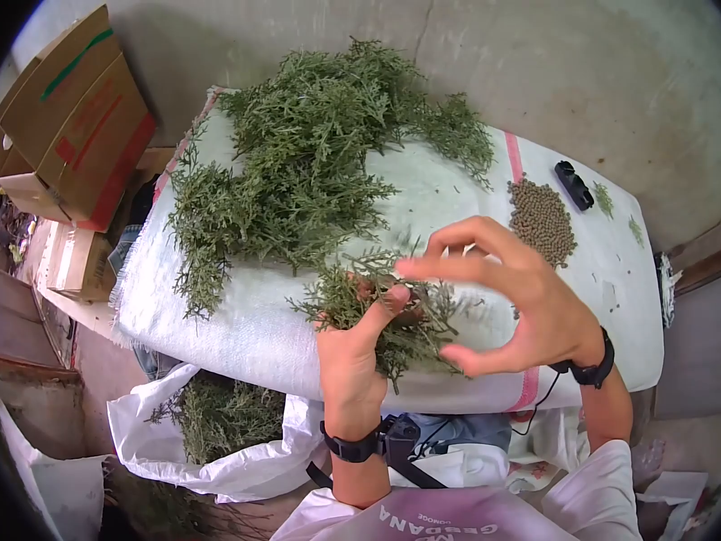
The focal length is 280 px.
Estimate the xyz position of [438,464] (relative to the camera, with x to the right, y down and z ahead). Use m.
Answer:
(0.117, 0.306, 0.345)

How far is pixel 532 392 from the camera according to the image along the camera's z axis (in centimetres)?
30.9

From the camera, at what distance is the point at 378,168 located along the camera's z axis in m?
0.412

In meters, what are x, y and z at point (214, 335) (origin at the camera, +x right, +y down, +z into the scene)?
(-0.181, 0.081, 0.304)

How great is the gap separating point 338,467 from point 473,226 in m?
0.292

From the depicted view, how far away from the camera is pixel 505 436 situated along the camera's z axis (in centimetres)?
40.8

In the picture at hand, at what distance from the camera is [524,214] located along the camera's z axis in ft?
1.301

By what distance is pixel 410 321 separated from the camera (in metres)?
0.239

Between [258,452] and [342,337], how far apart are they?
0.286m

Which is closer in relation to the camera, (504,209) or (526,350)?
(526,350)

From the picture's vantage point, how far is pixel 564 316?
159 millimetres

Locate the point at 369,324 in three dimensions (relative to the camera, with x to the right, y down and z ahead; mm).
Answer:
(7, 43, 220)

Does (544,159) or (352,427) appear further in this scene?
(544,159)

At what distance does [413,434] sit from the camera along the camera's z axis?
0.741ft

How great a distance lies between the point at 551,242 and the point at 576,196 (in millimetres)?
155

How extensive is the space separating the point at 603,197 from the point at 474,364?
58.5cm

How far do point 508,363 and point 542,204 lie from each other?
0.370 m

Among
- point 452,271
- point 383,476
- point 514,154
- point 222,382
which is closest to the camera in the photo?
point 452,271

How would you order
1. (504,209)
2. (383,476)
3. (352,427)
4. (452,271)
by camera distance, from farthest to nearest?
1. (504,209)
2. (383,476)
3. (352,427)
4. (452,271)

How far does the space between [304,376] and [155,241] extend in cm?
29.8

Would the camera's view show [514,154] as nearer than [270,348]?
No

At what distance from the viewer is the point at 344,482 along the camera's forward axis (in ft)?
0.859

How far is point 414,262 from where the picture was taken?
0.169 meters
